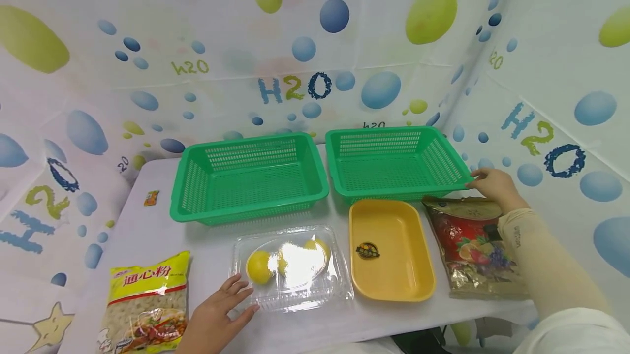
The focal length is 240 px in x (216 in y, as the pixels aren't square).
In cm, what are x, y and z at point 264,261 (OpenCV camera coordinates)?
(-12.0, 19.6, 48.8)

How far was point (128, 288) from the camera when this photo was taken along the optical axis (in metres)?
0.438

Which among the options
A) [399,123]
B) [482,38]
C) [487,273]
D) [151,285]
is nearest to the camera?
[151,285]

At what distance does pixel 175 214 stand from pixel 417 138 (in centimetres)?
68.9

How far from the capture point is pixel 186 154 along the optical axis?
1.982 ft

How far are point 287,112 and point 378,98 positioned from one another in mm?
282

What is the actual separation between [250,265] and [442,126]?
2.568ft

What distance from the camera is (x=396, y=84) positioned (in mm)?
696

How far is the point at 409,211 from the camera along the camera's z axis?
60.6 centimetres

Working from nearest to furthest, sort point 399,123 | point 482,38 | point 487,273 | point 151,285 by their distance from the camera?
point 151,285 < point 487,273 < point 482,38 < point 399,123

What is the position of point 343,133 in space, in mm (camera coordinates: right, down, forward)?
(64, -140, 692)

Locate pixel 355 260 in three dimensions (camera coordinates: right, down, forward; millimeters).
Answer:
(78, 217, 544)

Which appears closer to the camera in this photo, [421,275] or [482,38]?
[421,275]

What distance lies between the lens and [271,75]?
0.609 m

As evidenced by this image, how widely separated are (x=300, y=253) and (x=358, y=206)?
20.1cm

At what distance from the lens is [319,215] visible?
2.033 feet

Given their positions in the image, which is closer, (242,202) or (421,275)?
(421,275)

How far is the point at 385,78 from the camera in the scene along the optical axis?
67.4 cm

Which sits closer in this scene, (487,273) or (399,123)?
(487,273)

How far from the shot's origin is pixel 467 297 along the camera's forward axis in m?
0.472

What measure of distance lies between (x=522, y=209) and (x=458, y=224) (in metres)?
0.170

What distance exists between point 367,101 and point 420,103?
7.12 inches

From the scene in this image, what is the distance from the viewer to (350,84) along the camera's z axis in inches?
26.37
